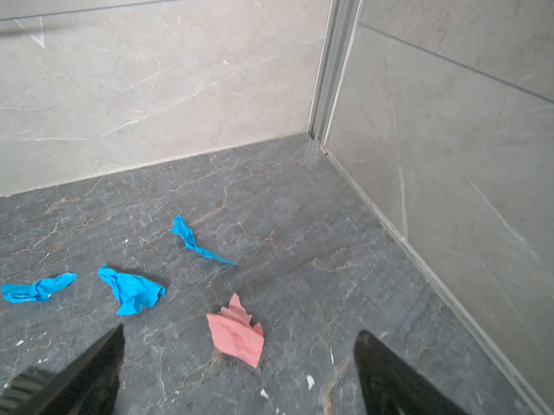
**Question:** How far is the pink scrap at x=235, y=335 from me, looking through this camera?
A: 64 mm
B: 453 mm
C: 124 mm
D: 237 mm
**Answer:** D: 237 mm

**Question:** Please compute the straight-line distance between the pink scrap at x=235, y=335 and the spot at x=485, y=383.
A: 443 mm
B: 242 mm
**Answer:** B: 242 mm

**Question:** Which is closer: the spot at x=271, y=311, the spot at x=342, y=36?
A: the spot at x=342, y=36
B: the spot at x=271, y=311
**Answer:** B: the spot at x=271, y=311

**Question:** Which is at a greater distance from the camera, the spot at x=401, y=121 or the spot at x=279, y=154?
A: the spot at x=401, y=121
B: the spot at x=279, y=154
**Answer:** B: the spot at x=279, y=154

